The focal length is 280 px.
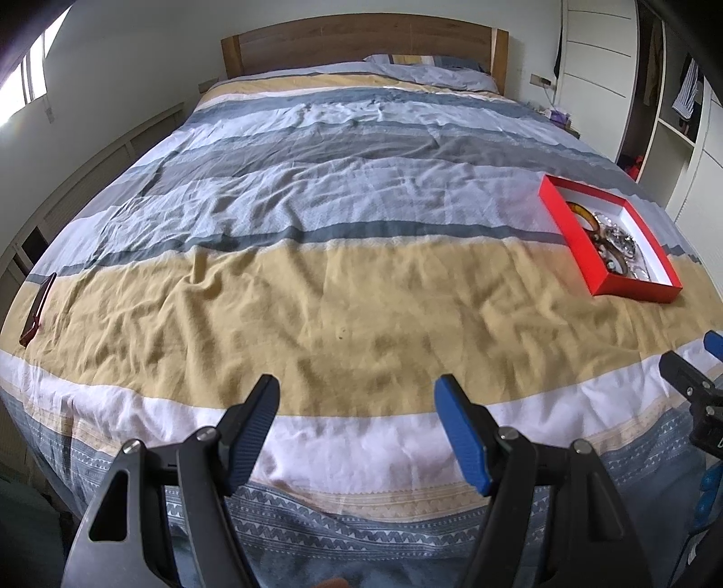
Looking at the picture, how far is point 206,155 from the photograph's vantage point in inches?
19.47

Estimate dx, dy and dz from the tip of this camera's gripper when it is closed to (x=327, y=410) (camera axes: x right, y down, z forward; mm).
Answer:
(-19, 33, 38)

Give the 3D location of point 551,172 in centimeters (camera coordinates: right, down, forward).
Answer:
(37.2, -25.4, 39.2)

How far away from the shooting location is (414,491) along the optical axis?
128mm

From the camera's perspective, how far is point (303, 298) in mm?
226

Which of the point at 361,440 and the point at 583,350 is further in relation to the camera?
the point at 583,350

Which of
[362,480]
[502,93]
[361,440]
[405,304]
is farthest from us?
[502,93]

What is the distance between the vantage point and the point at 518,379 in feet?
0.564

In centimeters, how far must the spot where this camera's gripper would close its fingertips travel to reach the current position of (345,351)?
6.2

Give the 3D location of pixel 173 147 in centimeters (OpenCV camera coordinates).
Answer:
(-57.1, -48.8, 61.8)

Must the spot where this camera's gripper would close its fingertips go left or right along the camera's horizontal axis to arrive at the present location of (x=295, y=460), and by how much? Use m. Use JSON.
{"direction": "left", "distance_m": 0.037}

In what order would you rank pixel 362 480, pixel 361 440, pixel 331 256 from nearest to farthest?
pixel 362 480, pixel 361 440, pixel 331 256

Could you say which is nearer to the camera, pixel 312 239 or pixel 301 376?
pixel 301 376

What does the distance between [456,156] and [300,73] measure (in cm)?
127.1

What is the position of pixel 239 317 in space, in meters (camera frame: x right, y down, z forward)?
(-0.097, 0.010, 0.213)

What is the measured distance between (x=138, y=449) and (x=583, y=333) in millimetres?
308

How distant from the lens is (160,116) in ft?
3.926

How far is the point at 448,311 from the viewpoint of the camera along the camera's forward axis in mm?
208

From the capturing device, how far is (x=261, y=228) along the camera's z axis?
0.966ft

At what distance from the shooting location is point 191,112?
144.3 centimetres

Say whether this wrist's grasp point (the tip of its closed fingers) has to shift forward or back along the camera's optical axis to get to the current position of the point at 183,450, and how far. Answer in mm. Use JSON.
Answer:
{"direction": "back", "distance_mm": 70}

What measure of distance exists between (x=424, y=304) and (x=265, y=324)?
0.125 m

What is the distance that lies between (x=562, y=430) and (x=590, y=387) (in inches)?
2.51

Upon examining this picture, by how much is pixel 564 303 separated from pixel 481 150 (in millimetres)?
377

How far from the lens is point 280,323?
0.209 meters

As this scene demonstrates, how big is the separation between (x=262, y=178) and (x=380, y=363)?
34.2 centimetres

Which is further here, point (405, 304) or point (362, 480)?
point (405, 304)
